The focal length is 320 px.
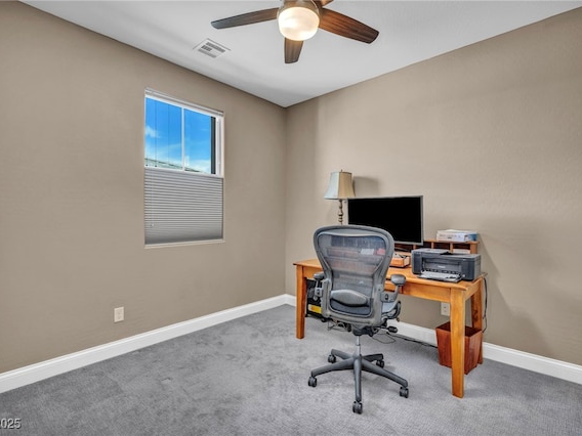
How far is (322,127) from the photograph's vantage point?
381 cm

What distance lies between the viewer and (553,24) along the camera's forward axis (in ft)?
7.70

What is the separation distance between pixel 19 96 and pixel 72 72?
414 millimetres

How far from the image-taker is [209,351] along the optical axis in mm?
2724

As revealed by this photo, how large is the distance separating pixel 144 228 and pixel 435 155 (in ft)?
9.04

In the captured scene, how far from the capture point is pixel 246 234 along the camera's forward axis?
148 inches

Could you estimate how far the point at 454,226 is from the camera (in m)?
2.82

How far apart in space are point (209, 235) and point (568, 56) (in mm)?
3383

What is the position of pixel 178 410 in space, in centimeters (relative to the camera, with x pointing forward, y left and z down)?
(190, 67, 116)

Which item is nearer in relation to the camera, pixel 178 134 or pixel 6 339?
pixel 6 339

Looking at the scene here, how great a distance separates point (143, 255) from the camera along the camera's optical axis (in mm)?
2855

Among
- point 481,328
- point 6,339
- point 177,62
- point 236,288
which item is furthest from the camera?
point 236,288

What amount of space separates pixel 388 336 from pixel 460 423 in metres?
1.30

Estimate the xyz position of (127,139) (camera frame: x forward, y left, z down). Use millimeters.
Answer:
(2736, 1412, -677)

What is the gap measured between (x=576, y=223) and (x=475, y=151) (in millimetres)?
876

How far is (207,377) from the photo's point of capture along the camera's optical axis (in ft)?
7.51

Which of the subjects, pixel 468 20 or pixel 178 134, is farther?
pixel 178 134

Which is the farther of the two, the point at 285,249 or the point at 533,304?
the point at 285,249

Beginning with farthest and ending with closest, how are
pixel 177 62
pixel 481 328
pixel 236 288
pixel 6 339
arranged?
pixel 236 288
pixel 177 62
pixel 481 328
pixel 6 339

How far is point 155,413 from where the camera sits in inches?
73.6

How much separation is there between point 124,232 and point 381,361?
7.71 feet

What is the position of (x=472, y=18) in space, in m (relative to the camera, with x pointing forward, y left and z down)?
(2.36, -1.35, -1.48)

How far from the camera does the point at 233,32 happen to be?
2535 millimetres
